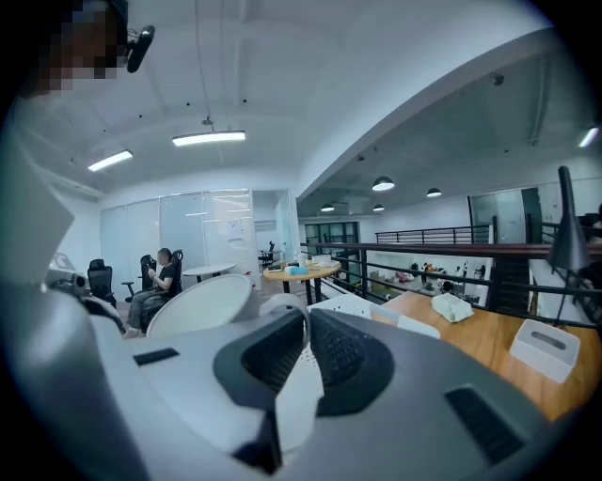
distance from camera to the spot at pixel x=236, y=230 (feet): 9.7
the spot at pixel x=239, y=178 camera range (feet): 9.7
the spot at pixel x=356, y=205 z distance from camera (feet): 19.8
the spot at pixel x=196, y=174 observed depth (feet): 8.6
